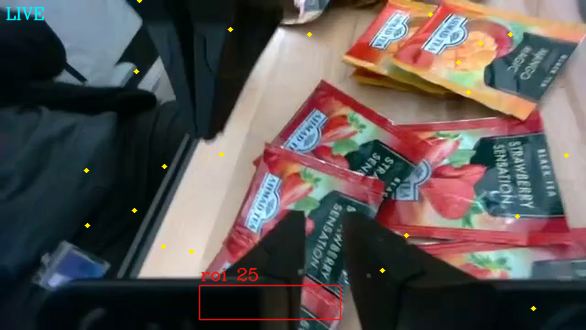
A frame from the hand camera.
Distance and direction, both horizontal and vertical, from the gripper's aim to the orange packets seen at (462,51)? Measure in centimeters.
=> 8.3 cm right, then 5.8 cm up
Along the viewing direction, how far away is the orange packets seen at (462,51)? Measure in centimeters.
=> 16.8 cm
